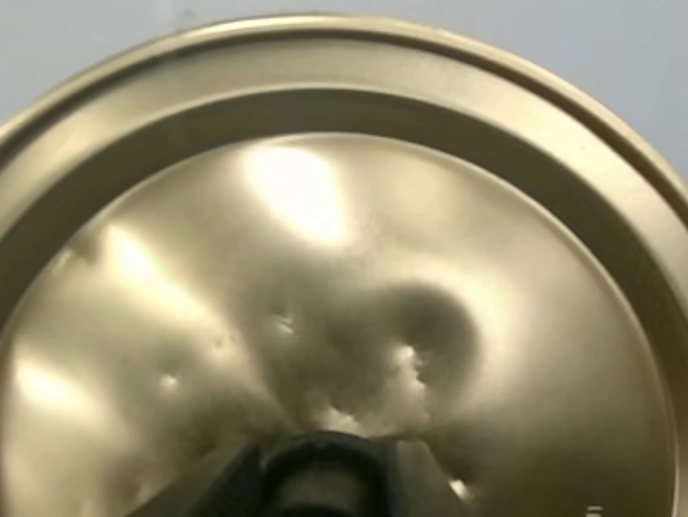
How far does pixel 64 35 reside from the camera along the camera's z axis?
0.388 m

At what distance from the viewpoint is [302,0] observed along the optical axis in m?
0.383

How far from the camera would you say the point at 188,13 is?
1.281 feet

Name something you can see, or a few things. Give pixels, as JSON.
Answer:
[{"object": "lid", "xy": [316, 318]}]

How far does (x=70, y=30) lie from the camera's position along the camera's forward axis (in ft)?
1.273

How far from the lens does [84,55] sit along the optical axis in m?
0.391

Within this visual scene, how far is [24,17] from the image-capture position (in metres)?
0.388

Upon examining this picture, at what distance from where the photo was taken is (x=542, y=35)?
1.225 feet
